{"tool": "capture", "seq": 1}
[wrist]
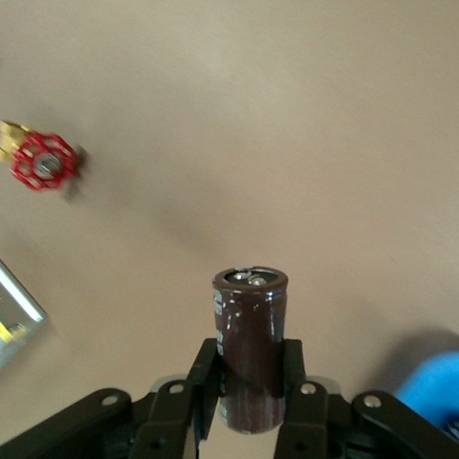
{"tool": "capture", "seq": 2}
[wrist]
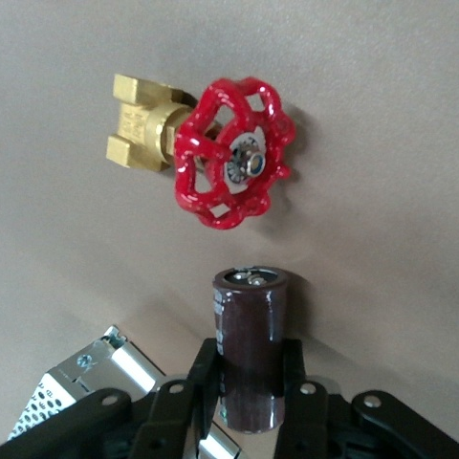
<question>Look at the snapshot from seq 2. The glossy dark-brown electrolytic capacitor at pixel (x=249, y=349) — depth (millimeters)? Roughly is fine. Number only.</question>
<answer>141</answer>
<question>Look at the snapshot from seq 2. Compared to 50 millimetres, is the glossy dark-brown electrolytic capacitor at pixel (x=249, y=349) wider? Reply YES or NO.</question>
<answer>NO.</answer>
